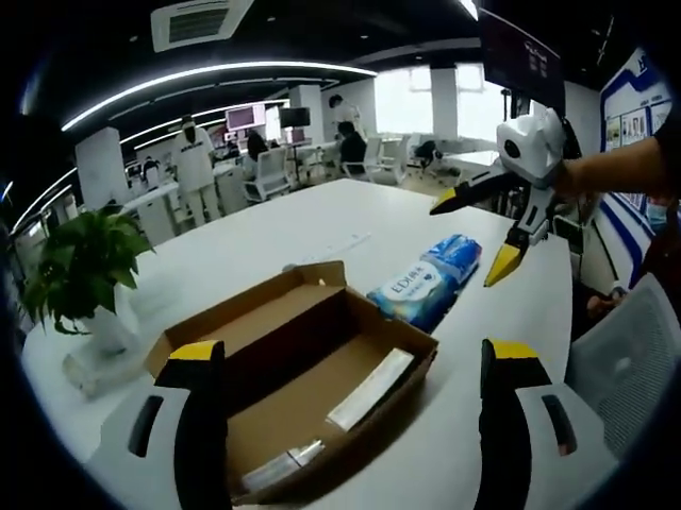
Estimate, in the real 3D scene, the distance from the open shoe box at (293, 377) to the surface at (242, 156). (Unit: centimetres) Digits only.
328.3
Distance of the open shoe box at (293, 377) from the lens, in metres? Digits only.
0.274
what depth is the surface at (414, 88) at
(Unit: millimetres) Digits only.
4284
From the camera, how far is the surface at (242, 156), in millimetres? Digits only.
2810
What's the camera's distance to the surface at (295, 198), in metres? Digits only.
1.004
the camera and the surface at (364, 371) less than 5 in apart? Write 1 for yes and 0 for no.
0
